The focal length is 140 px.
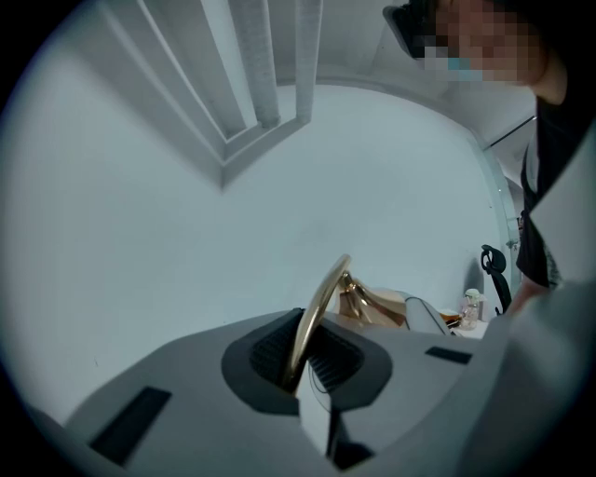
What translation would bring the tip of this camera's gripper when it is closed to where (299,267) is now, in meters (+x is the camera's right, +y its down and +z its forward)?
(-0.006, 0.077, 0.511)

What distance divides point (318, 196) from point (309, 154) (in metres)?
0.258

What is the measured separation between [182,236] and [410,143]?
1.381 meters

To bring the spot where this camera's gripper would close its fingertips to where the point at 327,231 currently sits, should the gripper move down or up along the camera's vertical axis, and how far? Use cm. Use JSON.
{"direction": "up", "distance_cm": 8.8}

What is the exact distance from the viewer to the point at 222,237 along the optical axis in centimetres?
63.6

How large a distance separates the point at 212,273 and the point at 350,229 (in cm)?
64.9

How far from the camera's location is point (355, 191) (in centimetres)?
66.7

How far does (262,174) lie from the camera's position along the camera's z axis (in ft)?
2.226

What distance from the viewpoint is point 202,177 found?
50.6cm

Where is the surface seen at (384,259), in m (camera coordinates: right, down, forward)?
(0.418, 0.101, 0.624)

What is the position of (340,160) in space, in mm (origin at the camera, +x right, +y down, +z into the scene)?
(226, -426, 690)

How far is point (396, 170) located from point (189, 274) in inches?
44.01

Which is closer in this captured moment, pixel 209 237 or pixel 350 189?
pixel 209 237

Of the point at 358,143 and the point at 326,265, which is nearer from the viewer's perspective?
the point at 326,265

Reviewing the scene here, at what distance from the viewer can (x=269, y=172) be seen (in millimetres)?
680

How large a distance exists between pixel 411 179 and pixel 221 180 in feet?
3.622

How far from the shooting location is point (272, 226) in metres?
0.644

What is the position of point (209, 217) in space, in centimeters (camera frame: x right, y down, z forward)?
(-39.3, -9.5, 55.8)

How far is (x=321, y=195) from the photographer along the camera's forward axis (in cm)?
66.4

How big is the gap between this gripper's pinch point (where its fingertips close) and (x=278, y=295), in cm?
54.4

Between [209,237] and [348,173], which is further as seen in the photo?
[348,173]

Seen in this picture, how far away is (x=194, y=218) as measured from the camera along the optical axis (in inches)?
17.69

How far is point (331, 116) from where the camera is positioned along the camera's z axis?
736 millimetres

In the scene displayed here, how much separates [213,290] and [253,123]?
965 mm

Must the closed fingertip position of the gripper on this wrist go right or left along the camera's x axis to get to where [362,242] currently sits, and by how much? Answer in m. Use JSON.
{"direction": "right", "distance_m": 0.296}
